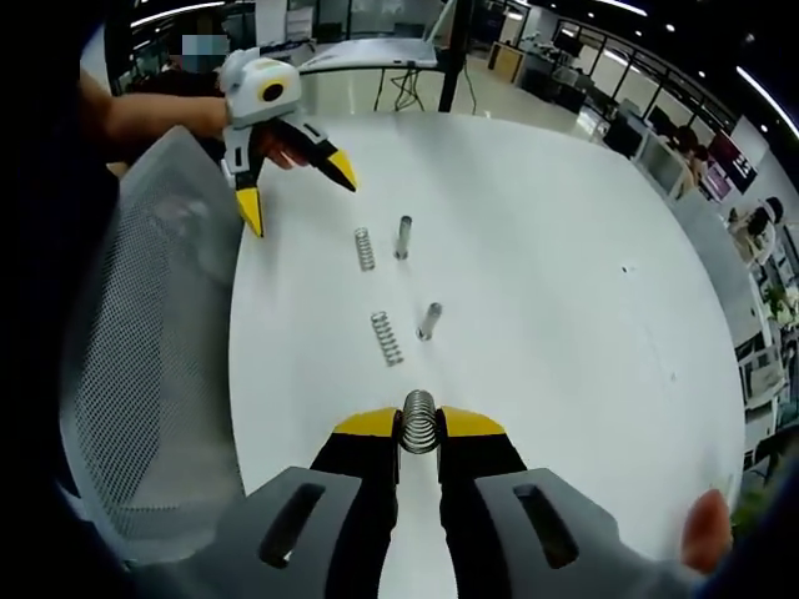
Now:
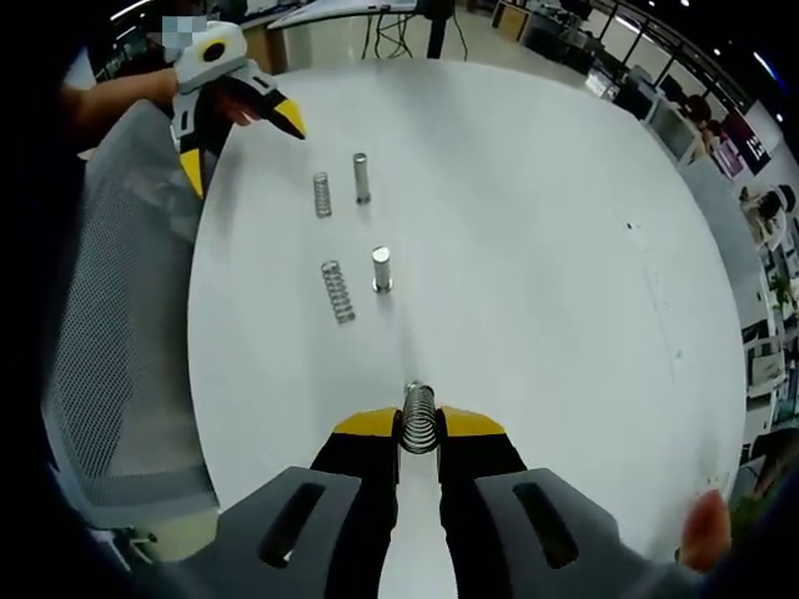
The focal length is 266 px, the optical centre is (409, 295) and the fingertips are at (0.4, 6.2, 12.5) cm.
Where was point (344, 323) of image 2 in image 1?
[393, 366]
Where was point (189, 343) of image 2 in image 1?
[229, 379]
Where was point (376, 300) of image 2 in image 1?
[420, 346]
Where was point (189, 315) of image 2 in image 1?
[231, 352]
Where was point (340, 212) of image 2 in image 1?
[381, 266]
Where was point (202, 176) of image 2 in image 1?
[260, 216]
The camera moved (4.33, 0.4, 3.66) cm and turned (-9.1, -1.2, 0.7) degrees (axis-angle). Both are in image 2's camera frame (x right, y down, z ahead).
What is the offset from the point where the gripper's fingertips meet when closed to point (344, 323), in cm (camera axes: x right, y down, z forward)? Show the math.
In image 1: (393, 366)
Lens distortion: small
With the camera's turn undone = (393, 366) rotated by (9.1, 1.2, -0.7) degrees = (400, 322)
Parallax in x = 400 - 344 = 56 px
Pixels from centre = 400 - 409 = -9 px
Depth = (focal length · move right - pixels from centre · move ahead) / parallax = (266 · 4.33 - (-9) · 3.66) / 56 = (1151.78 - (-32.94)) / 56 = 1184.72 / 56 = 21.2 cm
Right of the camera ≈ -5.3 cm
Down from the camera ≈ 2.3 cm
From the fingertips = (right, down, depth) - fingertips = (-5.3, 2.3, 21.2) - (0.4, 6.2, 12.5) = (-5.7, -3.9, 8.7) cm
Would closing now pinch that exact spot? no
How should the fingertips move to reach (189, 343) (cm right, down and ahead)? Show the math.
In image 1: (229, 379)
Lens distortion: too large to triangulate
Estimated depth ≈ 18.8 cm
Right of the camera ≈ -21.4 cm
Down from the camera ≈ 4.7 cm
From the fingertips = (right, down, depth) - fingertips = (-21.4, 4.7, 18.8) - (0.4, 6.2, 12.5) = (-21.8, -1.5, 6.3) cm
Would closing now pinch that exact spot? no
